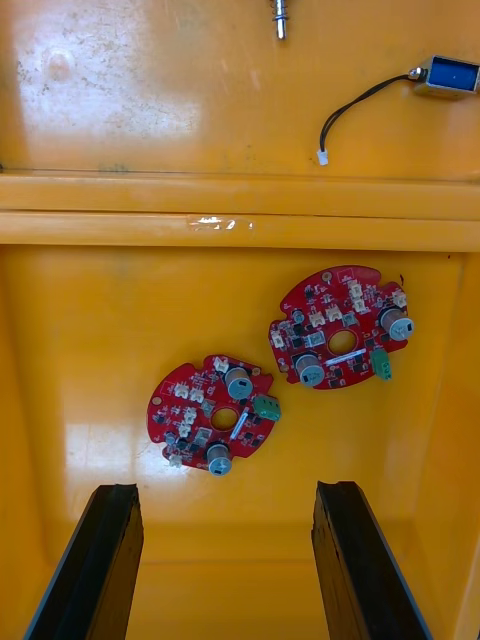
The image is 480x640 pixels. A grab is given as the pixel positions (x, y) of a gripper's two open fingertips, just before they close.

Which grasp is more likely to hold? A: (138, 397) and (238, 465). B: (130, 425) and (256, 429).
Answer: A

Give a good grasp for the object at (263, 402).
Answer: [[140, 393], [242, 459]]

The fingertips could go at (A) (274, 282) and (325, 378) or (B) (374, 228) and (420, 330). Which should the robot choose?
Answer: A

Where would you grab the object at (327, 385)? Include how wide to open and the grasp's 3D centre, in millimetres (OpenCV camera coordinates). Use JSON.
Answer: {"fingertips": [[277, 271], [313, 391]], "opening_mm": 90, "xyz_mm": [44, 16, 261]}

